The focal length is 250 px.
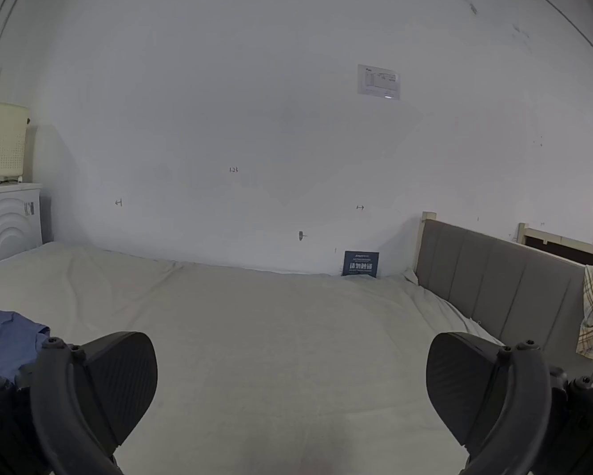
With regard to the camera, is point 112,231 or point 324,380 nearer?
point 324,380

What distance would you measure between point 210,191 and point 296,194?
15.97 inches

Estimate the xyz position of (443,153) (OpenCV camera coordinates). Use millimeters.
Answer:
(778, -429, 1137)

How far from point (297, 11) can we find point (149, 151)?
106.4 centimetres

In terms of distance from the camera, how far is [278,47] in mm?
1001

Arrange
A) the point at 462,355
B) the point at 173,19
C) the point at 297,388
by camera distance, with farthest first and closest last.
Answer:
the point at 173,19, the point at 297,388, the point at 462,355

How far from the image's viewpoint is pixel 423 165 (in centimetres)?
114.8

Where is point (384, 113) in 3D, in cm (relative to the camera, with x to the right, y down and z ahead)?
(44.0, -60.2, 109.0)

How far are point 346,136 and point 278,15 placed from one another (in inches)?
29.63

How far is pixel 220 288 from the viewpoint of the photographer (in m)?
0.913

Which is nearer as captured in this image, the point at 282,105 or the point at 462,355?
the point at 462,355

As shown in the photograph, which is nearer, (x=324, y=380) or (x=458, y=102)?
(x=324, y=380)

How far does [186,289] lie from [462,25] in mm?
2089

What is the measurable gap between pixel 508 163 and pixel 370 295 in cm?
123.4

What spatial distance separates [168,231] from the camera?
1.164m

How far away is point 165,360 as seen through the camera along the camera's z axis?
0.483 metres

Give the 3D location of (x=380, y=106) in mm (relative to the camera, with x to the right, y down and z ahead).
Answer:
(418, -636, 1082)

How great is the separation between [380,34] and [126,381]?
60.47 inches

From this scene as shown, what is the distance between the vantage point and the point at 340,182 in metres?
1.152

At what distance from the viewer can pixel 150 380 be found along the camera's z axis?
0.079 m

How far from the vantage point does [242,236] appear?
1.182 metres

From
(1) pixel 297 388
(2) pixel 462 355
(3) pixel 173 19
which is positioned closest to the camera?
(2) pixel 462 355

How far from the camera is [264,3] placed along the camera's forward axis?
0.932 m
